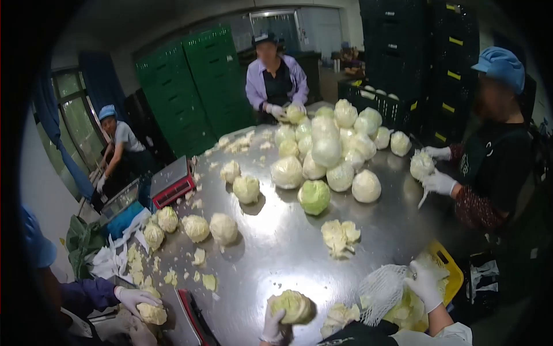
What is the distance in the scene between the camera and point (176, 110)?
206.3 centimetres

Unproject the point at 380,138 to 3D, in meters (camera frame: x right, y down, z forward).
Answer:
(0.493, -0.220, 0.914)

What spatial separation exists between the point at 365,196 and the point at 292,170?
1.044 feet

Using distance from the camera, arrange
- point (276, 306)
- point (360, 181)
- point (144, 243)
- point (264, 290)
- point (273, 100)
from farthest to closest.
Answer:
point (273, 100), point (144, 243), point (360, 181), point (264, 290), point (276, 306)

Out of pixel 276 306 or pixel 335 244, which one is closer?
pixel 276 306

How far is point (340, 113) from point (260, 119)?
2.485 feet

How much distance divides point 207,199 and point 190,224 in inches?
9.84

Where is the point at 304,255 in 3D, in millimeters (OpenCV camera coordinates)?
(37, 282, 601)

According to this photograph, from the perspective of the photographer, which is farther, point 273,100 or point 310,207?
point 273,100

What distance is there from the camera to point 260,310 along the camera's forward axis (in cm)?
47.3

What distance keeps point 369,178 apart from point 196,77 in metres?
2.484

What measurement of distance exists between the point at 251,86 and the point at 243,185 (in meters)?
1.000

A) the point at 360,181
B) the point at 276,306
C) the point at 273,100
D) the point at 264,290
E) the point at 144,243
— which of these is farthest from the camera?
the point at 273,100

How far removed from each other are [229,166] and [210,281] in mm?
559

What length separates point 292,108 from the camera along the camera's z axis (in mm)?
1271

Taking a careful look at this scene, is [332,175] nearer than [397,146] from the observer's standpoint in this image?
Yes

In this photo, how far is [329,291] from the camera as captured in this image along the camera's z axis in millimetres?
493

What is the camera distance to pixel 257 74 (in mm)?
1267

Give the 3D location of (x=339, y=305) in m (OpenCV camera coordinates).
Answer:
(0.140, 0.402, 0.437)

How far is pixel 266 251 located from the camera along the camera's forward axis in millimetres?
629

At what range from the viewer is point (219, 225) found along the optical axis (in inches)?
23.72

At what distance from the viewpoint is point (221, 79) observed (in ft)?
6.374

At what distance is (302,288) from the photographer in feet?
1.677
